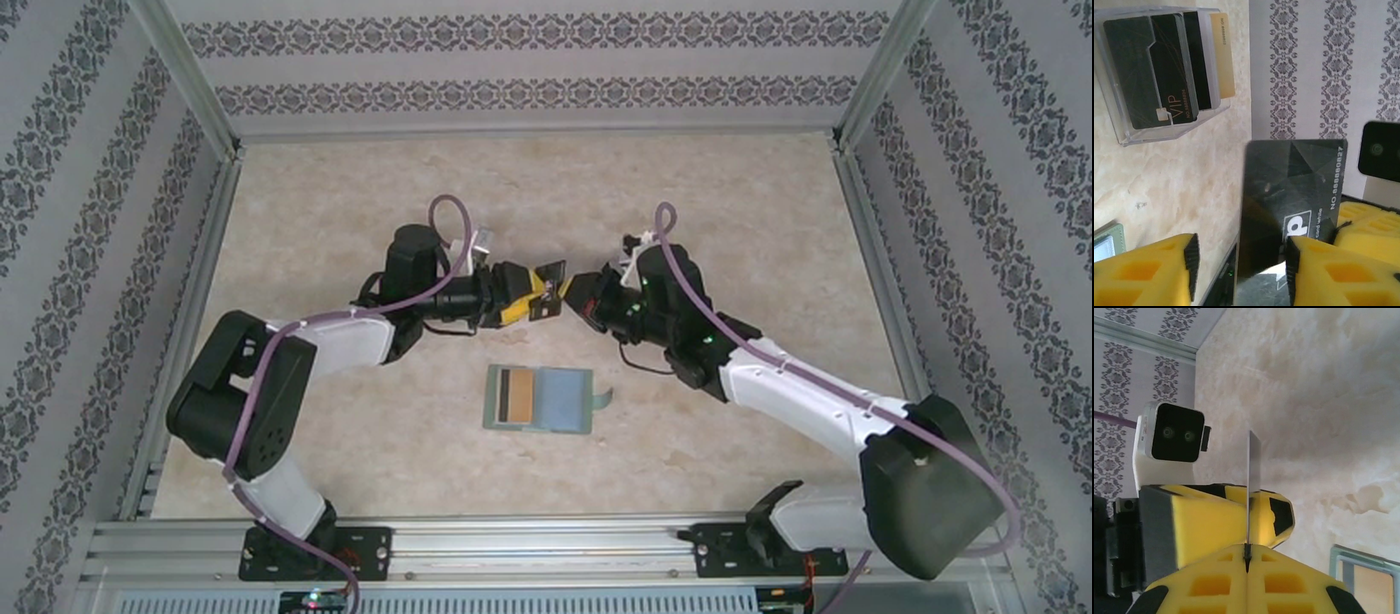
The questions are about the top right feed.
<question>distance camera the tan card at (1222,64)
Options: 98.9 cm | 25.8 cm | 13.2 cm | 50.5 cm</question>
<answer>25.8 cm</answer>
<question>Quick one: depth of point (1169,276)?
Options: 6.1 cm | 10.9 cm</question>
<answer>6.1 cm</answer>
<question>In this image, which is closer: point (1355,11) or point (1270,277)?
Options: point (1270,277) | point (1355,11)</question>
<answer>point (1270,277)</answer>
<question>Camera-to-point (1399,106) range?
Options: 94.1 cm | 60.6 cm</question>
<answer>60.6 cm</answer>
